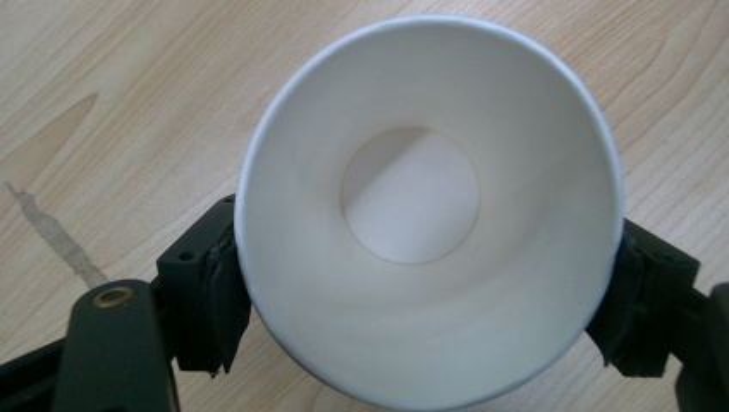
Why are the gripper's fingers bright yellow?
They aren't yellow; they're black or very dark.
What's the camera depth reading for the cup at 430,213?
I'd estimate 14.0 centimeters.
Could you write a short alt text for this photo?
A view straight down into an empty white cup held between two dark gripper fingers.
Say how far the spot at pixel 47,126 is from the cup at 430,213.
approx 16.3 centimeters
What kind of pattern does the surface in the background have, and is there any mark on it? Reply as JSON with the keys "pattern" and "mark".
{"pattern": "wood grain", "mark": "a greyish streak on the left"}
